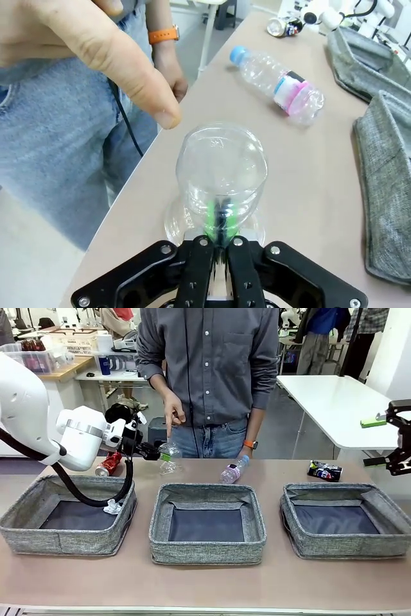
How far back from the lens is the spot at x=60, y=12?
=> 7.0 cm
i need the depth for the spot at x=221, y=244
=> 11.4 cm
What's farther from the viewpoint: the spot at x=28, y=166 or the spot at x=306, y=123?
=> The spot at x=306, y=123
